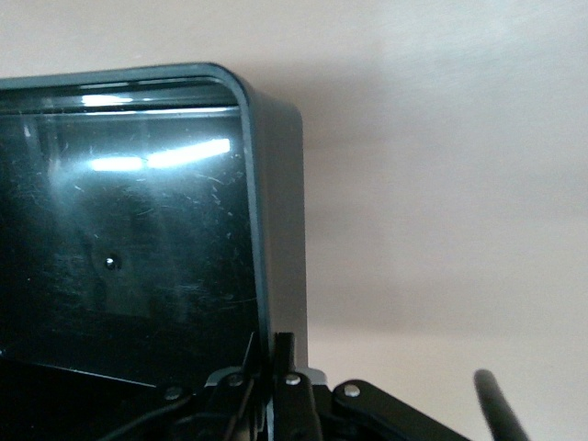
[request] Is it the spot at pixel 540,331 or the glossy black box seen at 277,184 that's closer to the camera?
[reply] the glossy black box seen at 277,184
